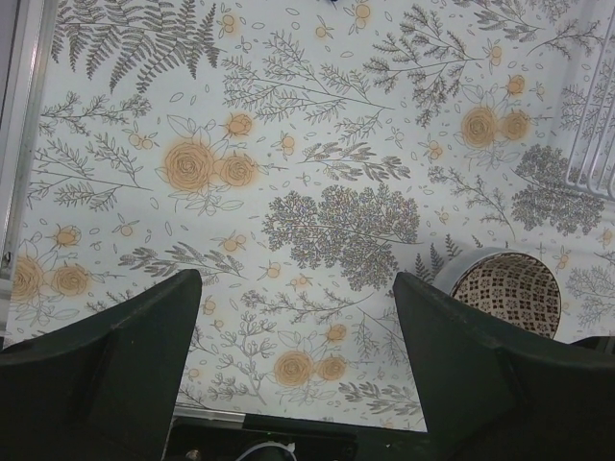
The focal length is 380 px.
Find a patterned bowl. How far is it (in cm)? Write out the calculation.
Pixel: (506, 283)
Edge pixels: (453, 260), (560, 307)
Span in the image = sqrt((560 - 453)^2 + (307 - 260)^2) = 117 px
Real span ≈ 10.6 cm
Depth = focal length * real span / span in the image = 380 * 10.6 / 117 = 34.4 cm
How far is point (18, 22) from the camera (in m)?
0.293
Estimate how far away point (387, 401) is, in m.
0.411
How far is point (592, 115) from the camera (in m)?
0.393
